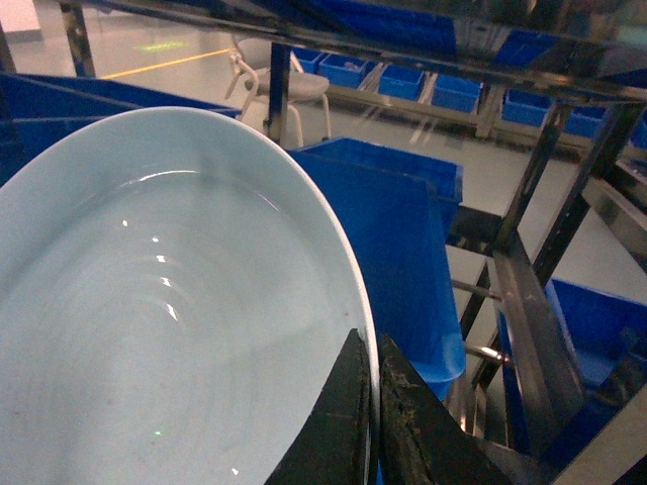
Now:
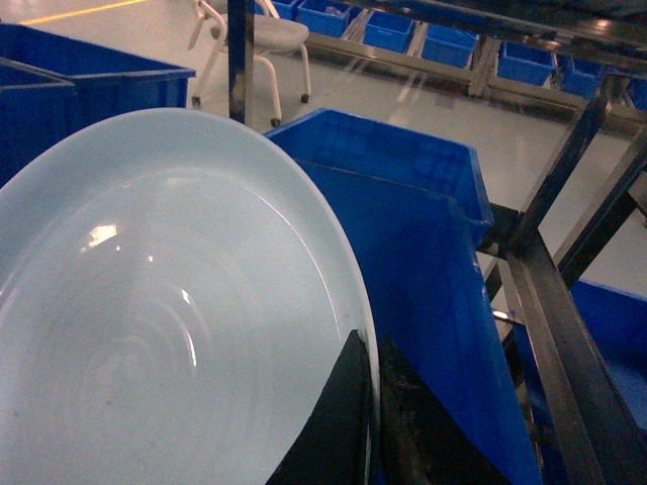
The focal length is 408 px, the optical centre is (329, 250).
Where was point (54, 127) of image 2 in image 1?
hidden
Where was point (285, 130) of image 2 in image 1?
[313, 148]
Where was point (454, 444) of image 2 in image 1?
on the gripper
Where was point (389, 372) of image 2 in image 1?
on the gripper
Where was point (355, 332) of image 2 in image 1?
on the gripper
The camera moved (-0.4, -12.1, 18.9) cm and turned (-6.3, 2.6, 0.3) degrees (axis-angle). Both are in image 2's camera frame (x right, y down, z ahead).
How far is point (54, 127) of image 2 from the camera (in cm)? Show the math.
Match in image 1: hidden, so can't triangulate
Depth by eye ≈ 59.7 cm
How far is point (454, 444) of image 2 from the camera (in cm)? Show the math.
Match in image 1: it moves with the camera, so can't triangulate
Depth by eye ≈ 6.6 cm
